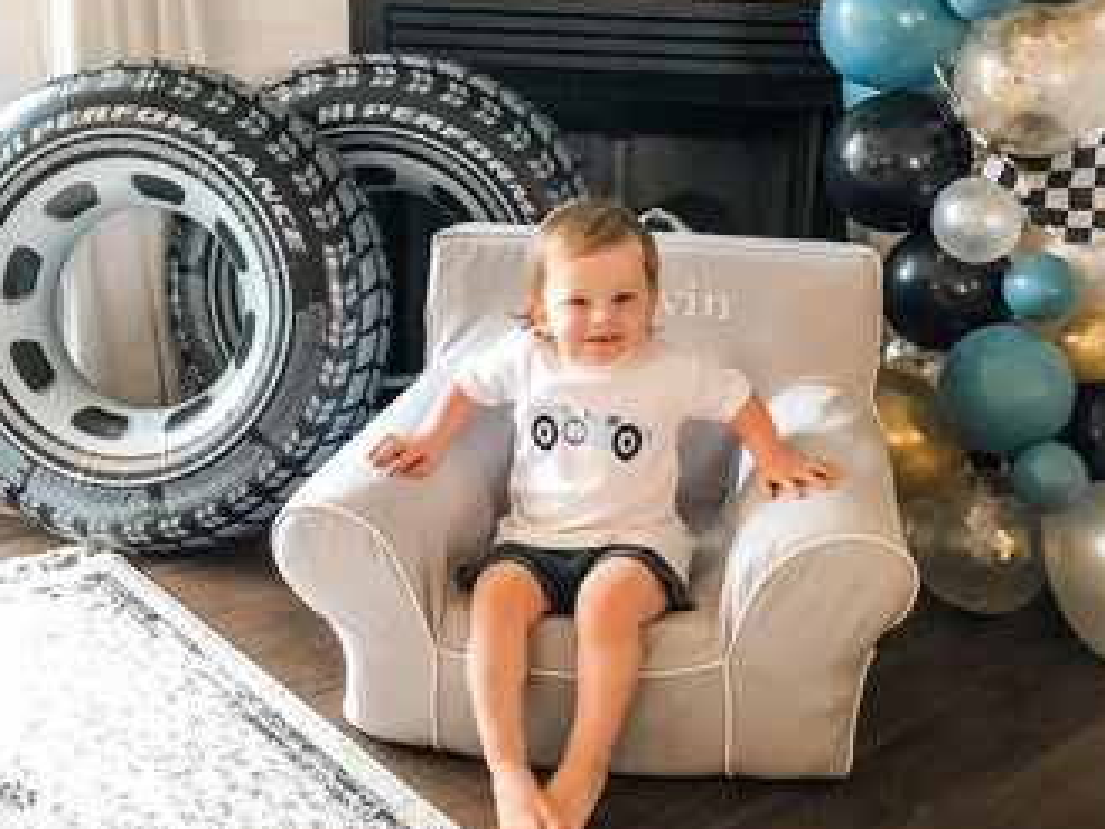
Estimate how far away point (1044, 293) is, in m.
2.16
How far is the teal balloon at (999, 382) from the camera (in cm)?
218.4
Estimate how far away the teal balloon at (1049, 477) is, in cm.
215.8
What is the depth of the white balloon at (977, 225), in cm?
214.3
